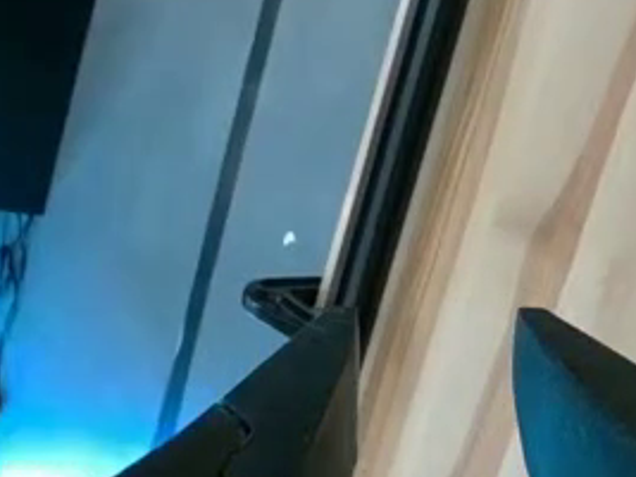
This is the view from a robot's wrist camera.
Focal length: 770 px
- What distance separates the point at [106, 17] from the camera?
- Around 2.50m
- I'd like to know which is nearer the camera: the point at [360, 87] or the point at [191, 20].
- The point at [360, 87]
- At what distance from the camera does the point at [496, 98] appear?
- Around 0.35m
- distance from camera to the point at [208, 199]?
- Around 2.03m
